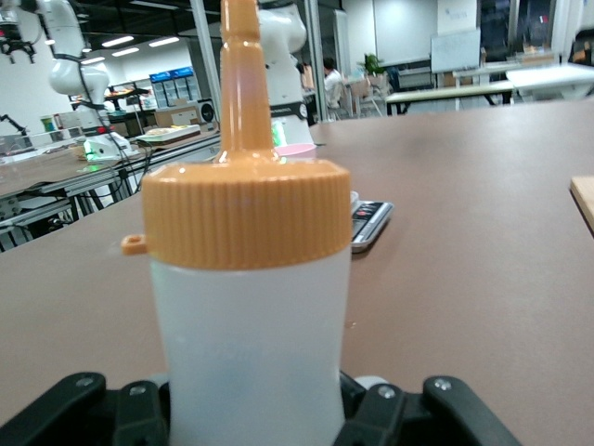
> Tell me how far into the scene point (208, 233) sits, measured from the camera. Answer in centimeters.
7.4
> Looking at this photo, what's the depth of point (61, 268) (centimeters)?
53.5
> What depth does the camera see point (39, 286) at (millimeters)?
488
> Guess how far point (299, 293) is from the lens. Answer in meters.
0.081
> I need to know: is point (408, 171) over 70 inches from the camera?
no
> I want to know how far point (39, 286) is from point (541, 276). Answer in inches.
24.2
